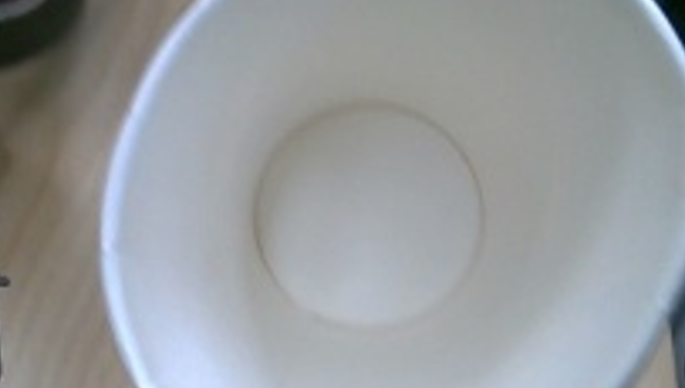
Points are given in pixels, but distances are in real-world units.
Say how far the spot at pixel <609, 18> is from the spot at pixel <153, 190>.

The direct distance between the spot at pixel <609, 18> and the spot at pixel <153, 190> works out to 6.4 cm.

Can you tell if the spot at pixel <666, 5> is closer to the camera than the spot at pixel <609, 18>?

no

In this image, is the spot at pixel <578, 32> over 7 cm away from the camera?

yes

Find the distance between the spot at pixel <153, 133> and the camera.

The estimated depth of the spot at pixel <153, 133> from the camera is 10.0 cm.

